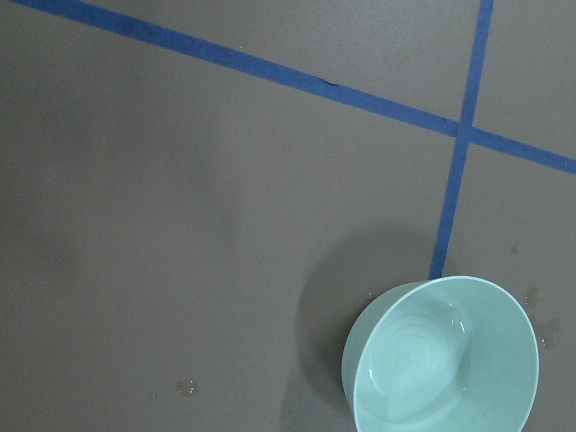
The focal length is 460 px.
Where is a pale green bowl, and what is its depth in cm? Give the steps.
Location: (441, 354)
Edges: (342, 378), (537, 378)
Size in the image = 537 - 342 = 195 px
True size ≈ 11.7 cm
Distance = focal length · true size / size in the image = 460 · 11.7 / 195 = 27.6 cm
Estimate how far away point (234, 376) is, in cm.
26.0
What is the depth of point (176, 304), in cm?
24.7
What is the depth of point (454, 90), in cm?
29.1
